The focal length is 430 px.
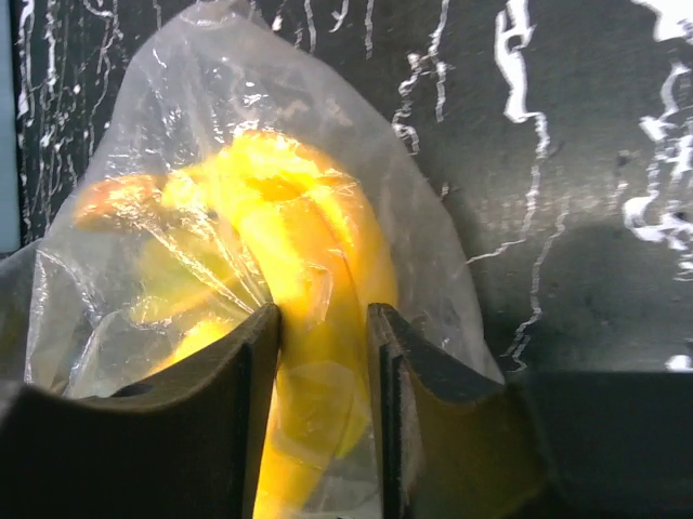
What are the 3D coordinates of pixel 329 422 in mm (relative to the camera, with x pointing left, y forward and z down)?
(6, 138, 52)

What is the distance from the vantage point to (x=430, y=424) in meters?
0.057

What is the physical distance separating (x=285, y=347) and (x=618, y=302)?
12.1 centimetres

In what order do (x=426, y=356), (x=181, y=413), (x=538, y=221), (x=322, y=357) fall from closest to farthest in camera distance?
(x=181, y=413)
(x=426, y=356)
(x=322, y=357)
(x=538, y=221)

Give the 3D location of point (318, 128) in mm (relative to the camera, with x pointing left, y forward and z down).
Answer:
(12, 178, -57)

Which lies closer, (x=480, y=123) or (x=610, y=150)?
(x=610, y=150)

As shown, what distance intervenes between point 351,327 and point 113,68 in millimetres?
274

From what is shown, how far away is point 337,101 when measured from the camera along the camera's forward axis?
18.7cm

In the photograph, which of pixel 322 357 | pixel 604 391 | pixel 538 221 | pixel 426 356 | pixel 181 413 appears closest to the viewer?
pixel 604 391

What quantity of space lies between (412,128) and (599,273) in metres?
0.097

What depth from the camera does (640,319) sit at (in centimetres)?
15.1

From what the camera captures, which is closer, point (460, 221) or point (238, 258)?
point (238, 258)

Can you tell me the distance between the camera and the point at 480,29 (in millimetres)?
174

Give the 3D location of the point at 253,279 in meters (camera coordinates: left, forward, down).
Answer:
(0.033, 0.150, 0.006)

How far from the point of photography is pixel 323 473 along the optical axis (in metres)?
0.139

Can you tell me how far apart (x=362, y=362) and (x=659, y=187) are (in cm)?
12.0

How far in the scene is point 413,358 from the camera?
83 millimetres

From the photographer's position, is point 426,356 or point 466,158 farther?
point 466,158

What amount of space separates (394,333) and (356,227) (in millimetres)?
48

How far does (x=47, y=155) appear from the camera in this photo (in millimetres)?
339

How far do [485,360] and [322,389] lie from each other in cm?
7.7

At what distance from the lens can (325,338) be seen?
5.35 inches

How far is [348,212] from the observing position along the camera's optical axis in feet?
0.458
